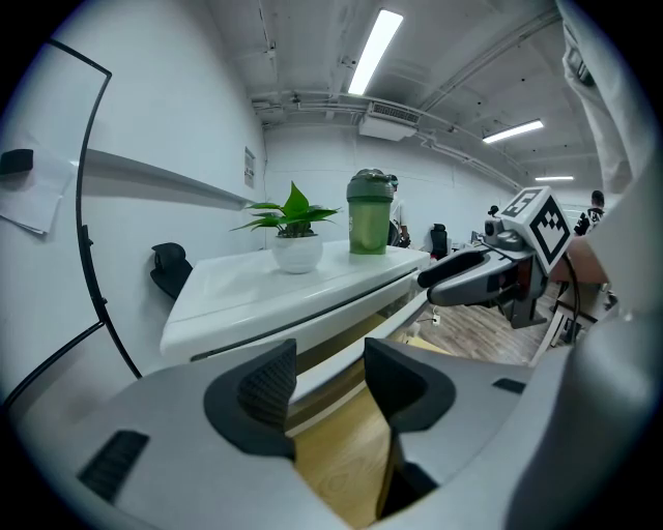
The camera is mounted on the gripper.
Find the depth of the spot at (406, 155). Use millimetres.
approximately 2873 mm
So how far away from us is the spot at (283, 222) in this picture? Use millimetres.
approximately 155 mm
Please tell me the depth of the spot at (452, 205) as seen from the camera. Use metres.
approximately 3.265 m
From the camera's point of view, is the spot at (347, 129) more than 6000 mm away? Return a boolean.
false
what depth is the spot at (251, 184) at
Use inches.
approximately 83.7 in
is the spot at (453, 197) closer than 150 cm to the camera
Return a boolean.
false
